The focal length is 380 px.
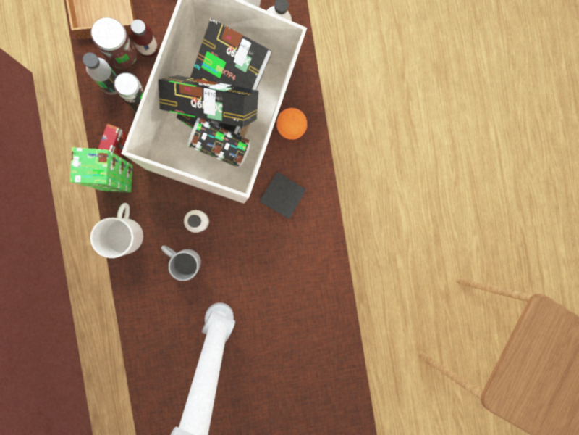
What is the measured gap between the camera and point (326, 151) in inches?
40.53

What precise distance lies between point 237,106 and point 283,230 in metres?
0.372

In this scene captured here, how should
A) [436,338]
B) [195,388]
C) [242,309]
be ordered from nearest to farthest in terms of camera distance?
[195,388], [242,309], [436,338]

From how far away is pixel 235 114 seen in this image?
76.1cm

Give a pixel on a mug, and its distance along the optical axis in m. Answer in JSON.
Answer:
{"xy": [182, 263], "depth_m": 0.960}

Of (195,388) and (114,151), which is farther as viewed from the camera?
(114,151)

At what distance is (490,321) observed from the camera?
177.3 centimetres

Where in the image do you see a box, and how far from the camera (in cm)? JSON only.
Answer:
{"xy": [100, 170], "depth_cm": 75.1}

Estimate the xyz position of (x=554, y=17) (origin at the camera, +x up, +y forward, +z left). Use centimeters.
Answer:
(98.0, 185.7, -130.0)

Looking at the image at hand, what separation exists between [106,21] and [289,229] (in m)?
0.641

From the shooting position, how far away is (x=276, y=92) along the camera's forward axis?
100.7 centimetres

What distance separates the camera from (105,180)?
75.2cm

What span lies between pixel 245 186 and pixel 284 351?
0.448 m

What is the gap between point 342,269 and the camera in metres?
1.031

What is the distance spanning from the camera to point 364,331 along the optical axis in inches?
65.88

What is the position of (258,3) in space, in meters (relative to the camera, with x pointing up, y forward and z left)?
(0.516, 0.915, 0.074)

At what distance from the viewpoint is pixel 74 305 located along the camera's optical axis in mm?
1485

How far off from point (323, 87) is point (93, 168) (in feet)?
3.814

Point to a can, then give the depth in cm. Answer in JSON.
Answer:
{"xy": [113, 43], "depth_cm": 84.2}

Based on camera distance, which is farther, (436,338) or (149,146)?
(436,338)
